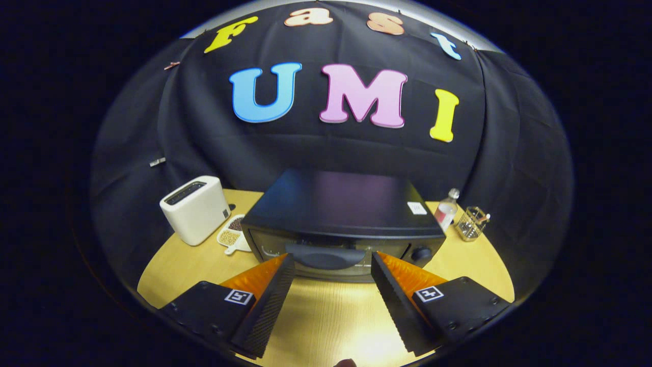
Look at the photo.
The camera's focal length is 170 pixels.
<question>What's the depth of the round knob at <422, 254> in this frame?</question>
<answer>Approximately 20.2 centimeters</answer>
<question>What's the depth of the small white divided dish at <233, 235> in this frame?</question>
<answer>Approximately 39.0 centimeters</answer>
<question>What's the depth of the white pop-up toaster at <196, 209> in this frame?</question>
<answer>Approximately 33.5 centimeters</answer>
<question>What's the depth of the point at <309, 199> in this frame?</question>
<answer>Approximately 27.7 centimeters</answer>
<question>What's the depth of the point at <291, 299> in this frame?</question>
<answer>Approximately 24.5 centimeters</answer>
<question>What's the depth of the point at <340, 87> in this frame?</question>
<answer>Approximately 59.3 centimeters</answer>
